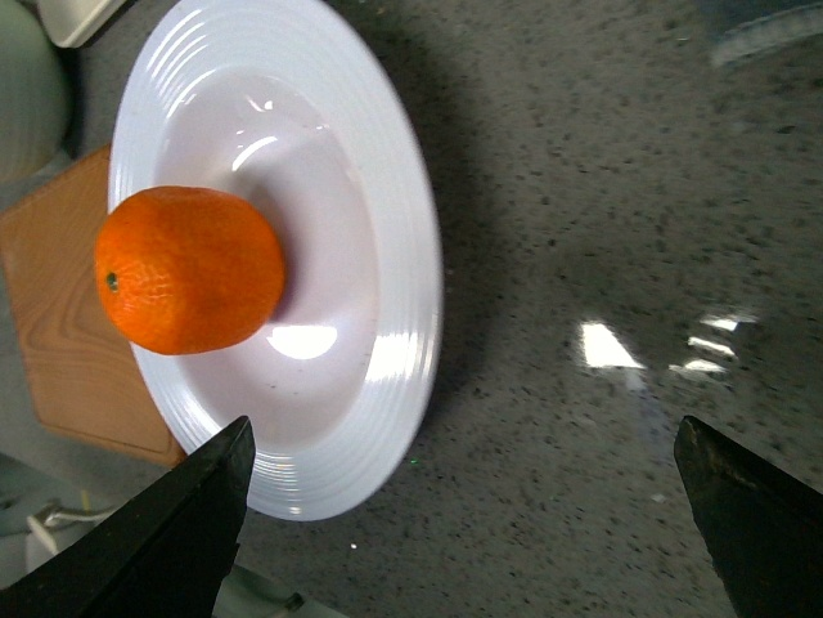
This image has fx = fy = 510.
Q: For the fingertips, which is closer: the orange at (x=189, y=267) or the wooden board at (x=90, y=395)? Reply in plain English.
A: Of the orange at (x=189, y=267) and the wooden board at (x=90, y=395), the one with less distance to the fingertips is the orange.
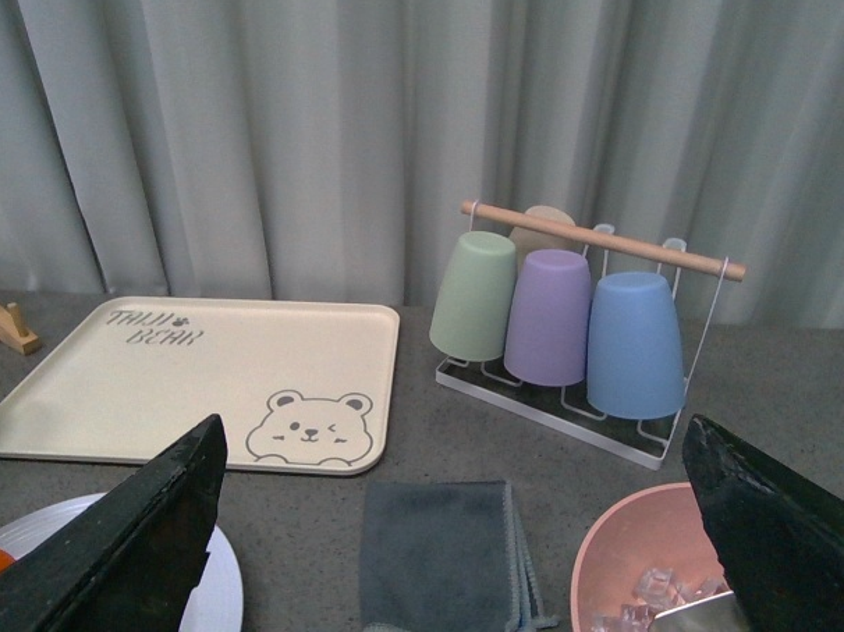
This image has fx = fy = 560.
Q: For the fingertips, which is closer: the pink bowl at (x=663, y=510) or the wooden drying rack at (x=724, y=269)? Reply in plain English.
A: Of the pink bowl at (x=663, y=510) and the wooden drying rack at (x=724, y=269), the one with less distance to the fingertips is the pink bowl.
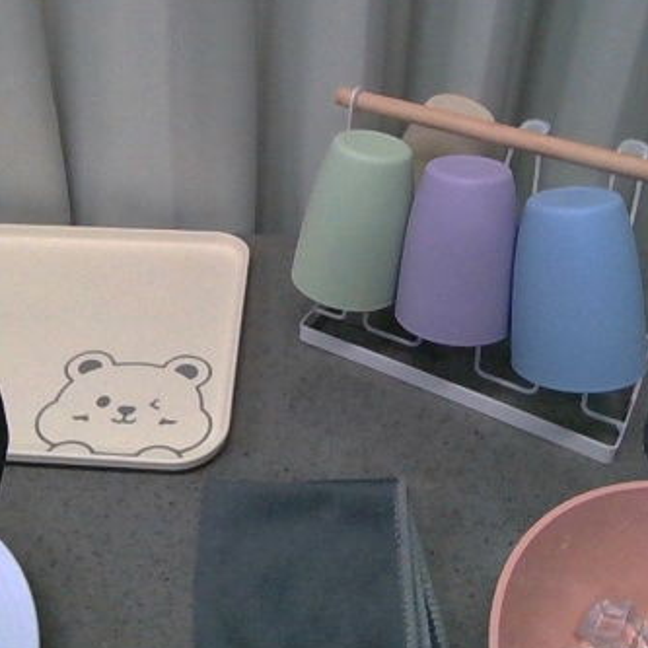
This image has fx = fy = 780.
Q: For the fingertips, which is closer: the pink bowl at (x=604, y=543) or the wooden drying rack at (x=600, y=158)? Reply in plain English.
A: Of the pink bowl at (x=604, y=543) and the wooden drying rack at (x=600, y=158), the one with less distance to the fingertips is the pink bowl.
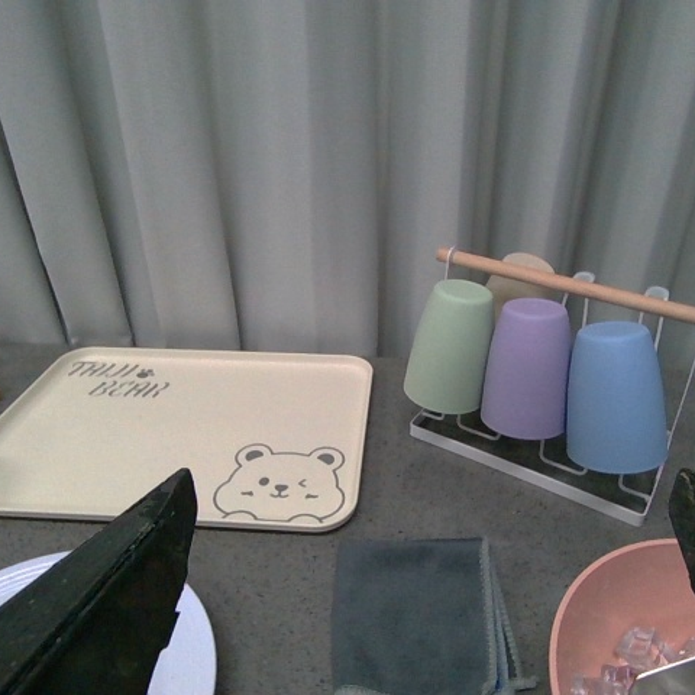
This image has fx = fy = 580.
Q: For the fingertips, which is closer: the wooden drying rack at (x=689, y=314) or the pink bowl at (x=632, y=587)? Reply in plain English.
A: Of the wooden drying rack at (x=689, y=314) and the pink bowl at (x=632, y=587), the one with less distance to the fingertips is the pink bowl.
